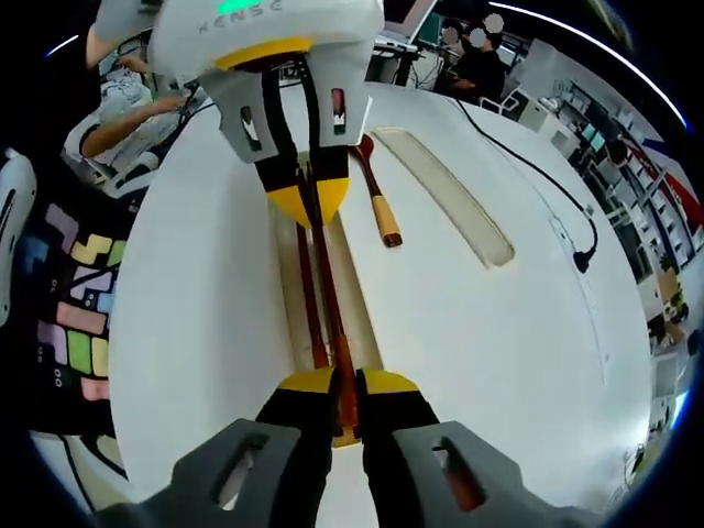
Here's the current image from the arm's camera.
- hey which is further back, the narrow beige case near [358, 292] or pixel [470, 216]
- pixel [470, 216]
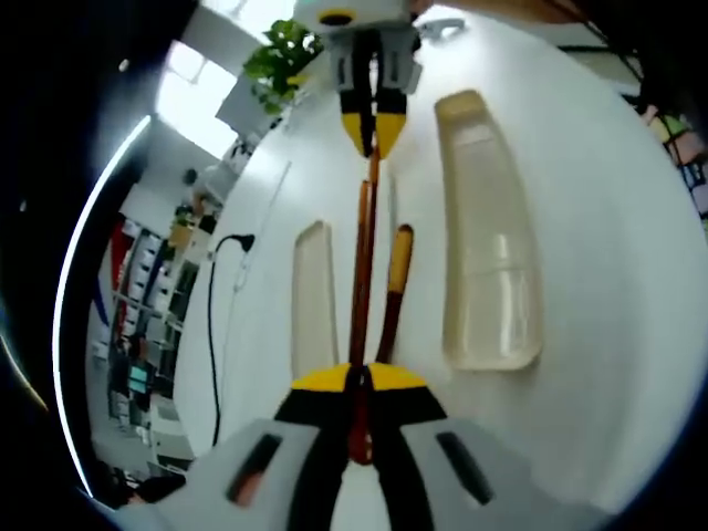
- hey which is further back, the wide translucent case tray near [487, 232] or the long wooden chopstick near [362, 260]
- the long wooden chopstick
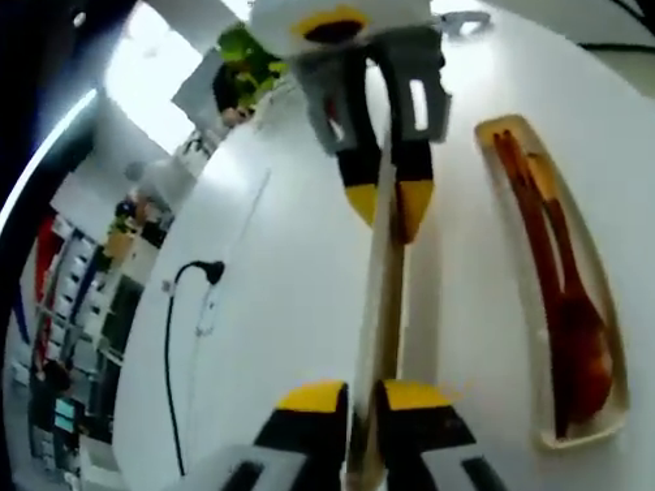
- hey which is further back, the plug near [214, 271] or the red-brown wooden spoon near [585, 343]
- the plug
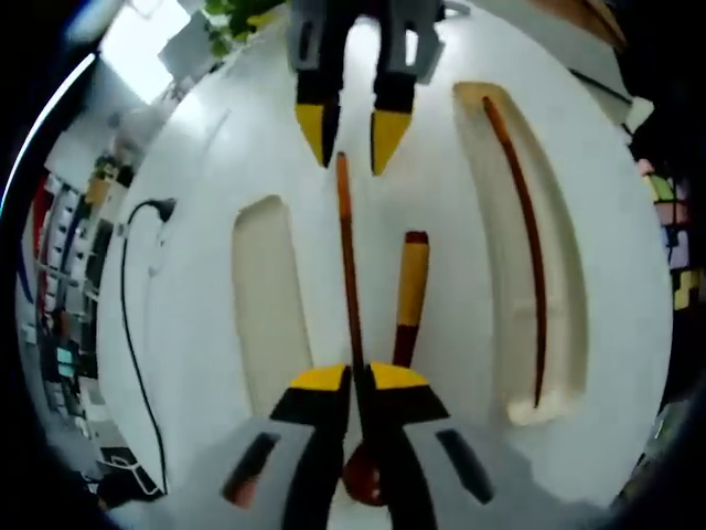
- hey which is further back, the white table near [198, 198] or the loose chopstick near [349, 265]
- the white table
